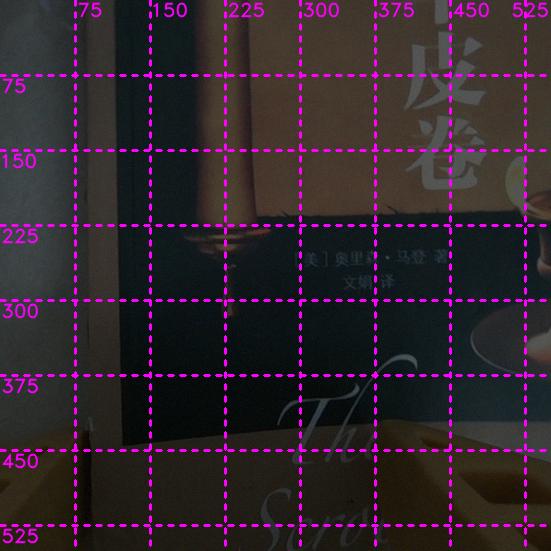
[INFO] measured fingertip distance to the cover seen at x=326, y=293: 3.7 centimetres
